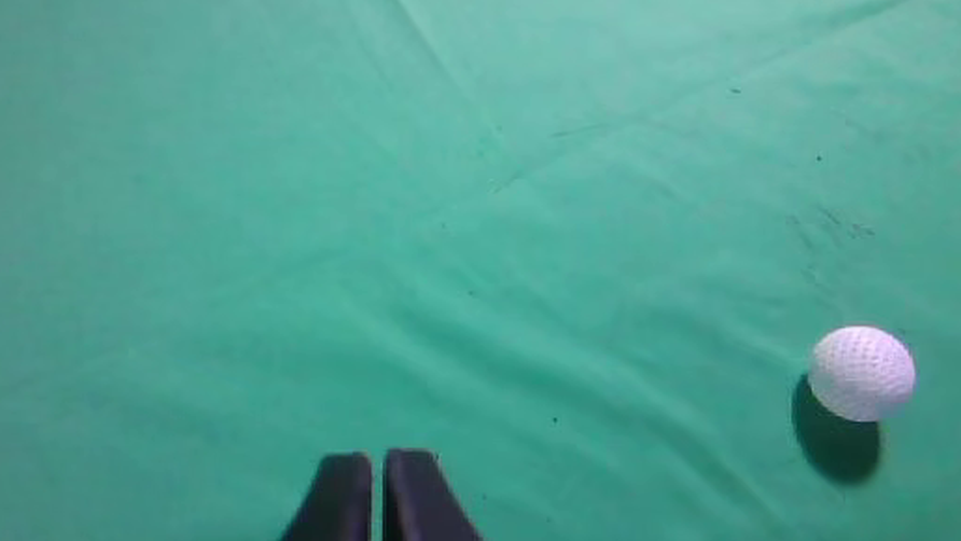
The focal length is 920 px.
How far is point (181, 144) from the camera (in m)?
0.398
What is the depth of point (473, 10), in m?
0.458
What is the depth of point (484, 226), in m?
0.409
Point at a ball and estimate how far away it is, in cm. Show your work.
Location: (863, 370)
Endpoints: (862, 327), (862, 420)
Apparent size = 420 − 327 = 93 px
Real size ≈ 3.9 cm
Depth = focal length × real size ÷ apparent size = 920 × 3.9 ÷ 93 = 38.6 cm
